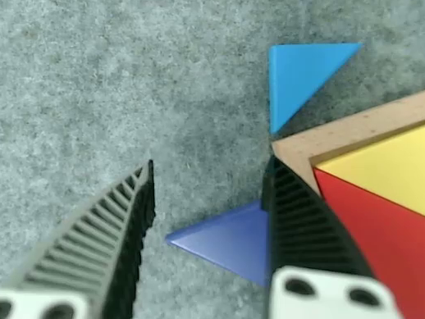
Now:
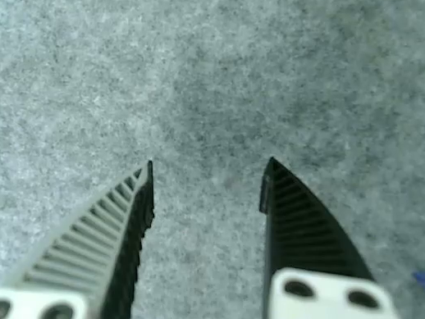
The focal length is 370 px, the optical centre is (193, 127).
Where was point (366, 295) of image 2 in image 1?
on the gripper
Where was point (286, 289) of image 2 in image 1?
on the gripper
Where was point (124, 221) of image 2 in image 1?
on the gripper
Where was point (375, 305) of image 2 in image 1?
on the gripper
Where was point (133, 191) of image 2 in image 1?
on the gripper
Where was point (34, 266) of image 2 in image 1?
on the gripper
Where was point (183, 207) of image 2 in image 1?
out of view
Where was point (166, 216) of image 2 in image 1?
out of view
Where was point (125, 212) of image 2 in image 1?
on the gripper
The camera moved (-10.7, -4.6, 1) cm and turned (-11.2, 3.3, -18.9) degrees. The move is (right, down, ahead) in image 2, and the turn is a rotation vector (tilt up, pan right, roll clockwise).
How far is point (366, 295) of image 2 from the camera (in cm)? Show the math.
Match in image 1: it moves with the camera, so can't triangulate
Estimated depth ≈ 7.3 cm
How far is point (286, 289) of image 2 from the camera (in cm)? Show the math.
Match in image 1: it moves with the camera, so can't triangulate
Estimated depth ≈ 7.5 cm
